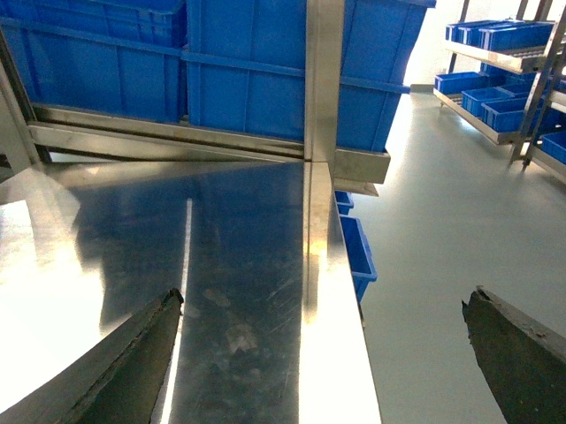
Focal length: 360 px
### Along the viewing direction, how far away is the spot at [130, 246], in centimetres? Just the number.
48.3

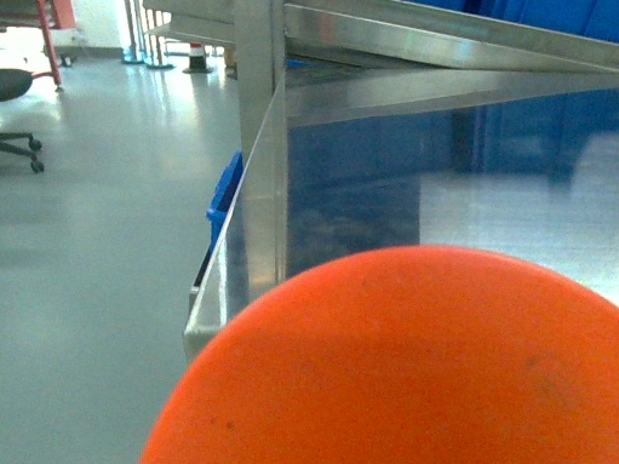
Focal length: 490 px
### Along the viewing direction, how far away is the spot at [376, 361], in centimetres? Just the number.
5.9

